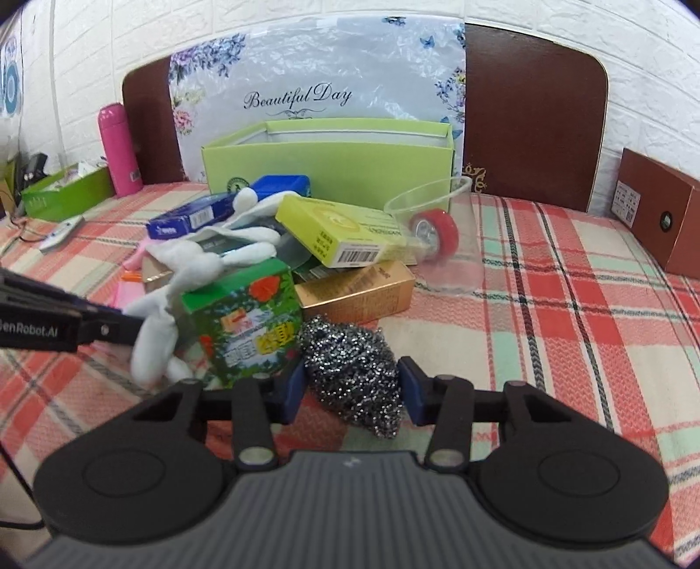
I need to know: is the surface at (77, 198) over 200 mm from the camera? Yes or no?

yes

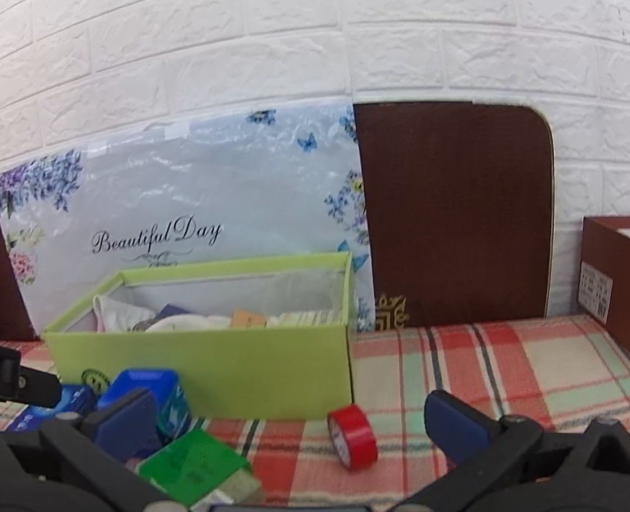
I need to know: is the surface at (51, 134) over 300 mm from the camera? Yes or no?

yes

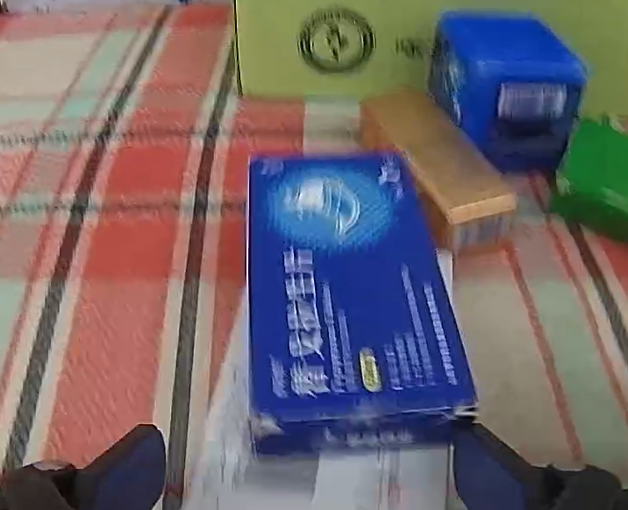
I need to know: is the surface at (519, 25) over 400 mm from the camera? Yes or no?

no

